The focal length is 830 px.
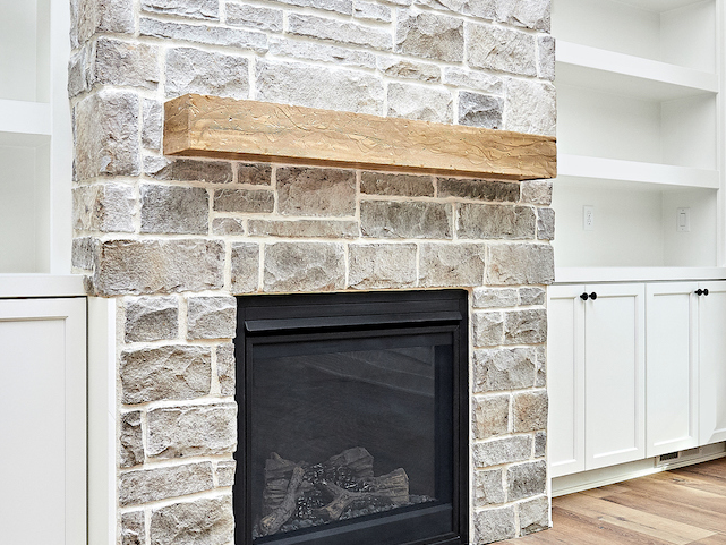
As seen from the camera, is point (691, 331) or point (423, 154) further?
point (691, 331)

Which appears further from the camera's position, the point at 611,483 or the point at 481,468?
the point at 611,483

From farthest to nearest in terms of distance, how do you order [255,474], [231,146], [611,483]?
[611,483]
[255,474]
[231,146]

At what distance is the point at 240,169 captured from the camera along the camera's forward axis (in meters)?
2.23

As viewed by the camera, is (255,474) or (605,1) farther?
(605,1)

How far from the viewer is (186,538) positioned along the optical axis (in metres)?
2.17

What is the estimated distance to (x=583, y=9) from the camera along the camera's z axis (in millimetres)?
3852

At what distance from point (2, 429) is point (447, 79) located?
1622 millimetres

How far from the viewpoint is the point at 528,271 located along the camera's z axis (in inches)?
112

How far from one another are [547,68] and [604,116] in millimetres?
1200

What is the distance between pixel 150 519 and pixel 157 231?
0.72 meters

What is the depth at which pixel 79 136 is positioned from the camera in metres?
2.21

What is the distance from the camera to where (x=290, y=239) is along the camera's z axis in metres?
2.32

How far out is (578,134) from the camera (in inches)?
152

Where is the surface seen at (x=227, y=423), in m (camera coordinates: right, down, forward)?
(-0.36, 0.39, 2.22)

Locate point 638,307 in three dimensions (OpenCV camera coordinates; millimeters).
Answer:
(1137, 143, 3411)

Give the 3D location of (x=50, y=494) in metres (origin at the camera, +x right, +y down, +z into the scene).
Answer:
(-0.80, 0.56, 2.18)

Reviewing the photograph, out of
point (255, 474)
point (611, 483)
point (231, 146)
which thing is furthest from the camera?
point (611, 483)

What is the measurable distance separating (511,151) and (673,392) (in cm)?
161

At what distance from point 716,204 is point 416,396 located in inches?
85.5

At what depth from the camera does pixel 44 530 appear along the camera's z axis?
2171 millimetres

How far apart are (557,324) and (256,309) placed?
1.32 m

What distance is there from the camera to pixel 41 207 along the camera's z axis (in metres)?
2.51
